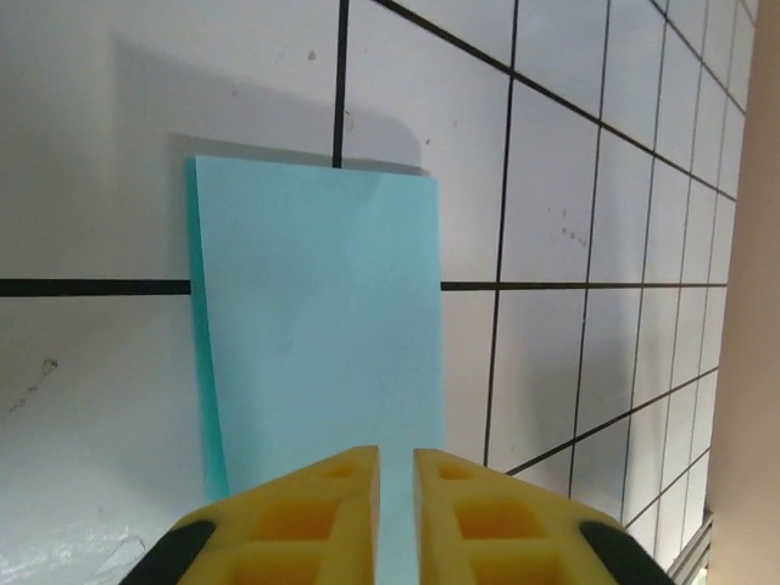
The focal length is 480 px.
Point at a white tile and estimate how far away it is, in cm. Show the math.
Position in the image: (553, 140)
Endpoints: (543, 281), (556, 103)
Apparent size = √((556 − 543)² + (281 − 103)²) = 178 px
True size ≈ 9.5 cm
Depth = focal length × true size ÷ apparent size = 480 × 9.5 ÷ 178 = 25.6 cm
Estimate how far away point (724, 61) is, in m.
0.476
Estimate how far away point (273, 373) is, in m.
0.150
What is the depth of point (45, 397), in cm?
10.9
